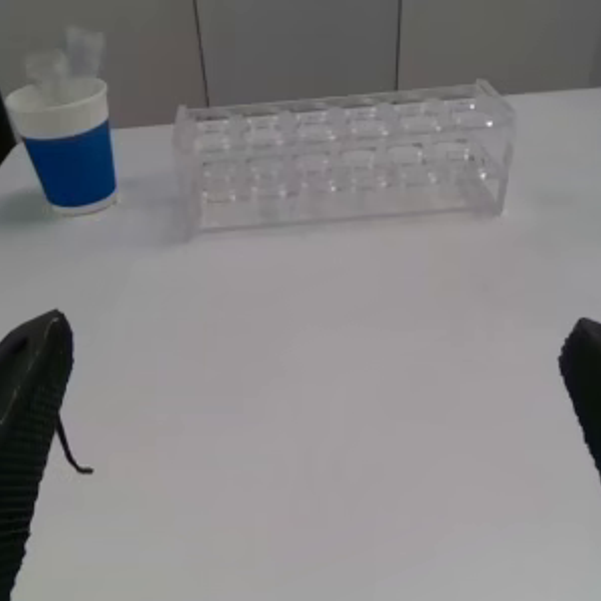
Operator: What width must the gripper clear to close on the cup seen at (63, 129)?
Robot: 2.4in
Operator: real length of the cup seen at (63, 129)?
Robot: 3.4in
